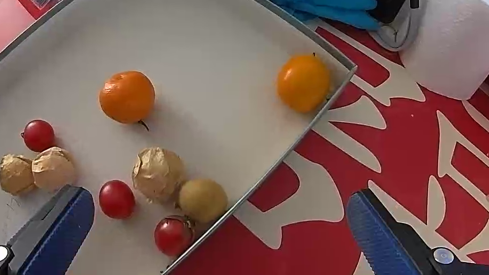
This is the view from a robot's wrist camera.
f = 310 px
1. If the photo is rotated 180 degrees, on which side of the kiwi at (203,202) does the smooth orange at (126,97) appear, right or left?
right
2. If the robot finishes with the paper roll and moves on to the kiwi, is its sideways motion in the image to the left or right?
left
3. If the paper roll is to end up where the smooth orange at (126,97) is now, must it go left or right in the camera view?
left
